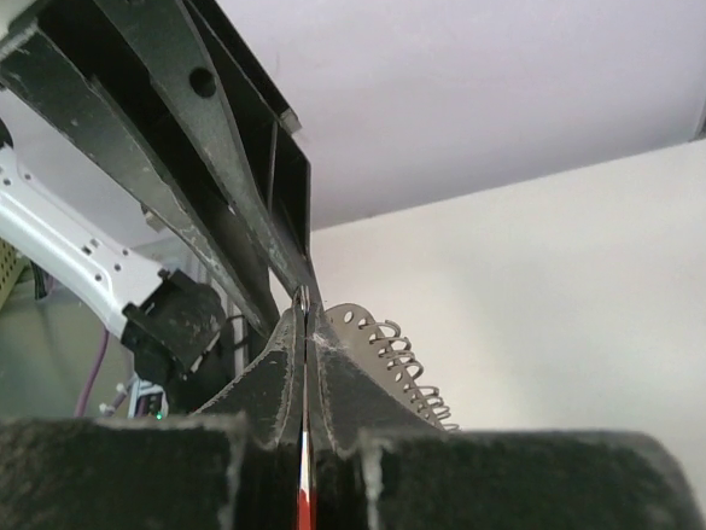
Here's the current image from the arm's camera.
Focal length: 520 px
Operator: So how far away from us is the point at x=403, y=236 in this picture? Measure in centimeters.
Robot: 70.1 cm
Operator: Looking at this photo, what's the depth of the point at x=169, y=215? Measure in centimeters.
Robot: 16.1 cm
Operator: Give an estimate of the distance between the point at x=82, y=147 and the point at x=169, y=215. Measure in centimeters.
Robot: 3.4 cm
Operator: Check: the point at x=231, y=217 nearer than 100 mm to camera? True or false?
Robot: false
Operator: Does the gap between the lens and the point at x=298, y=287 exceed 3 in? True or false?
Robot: true
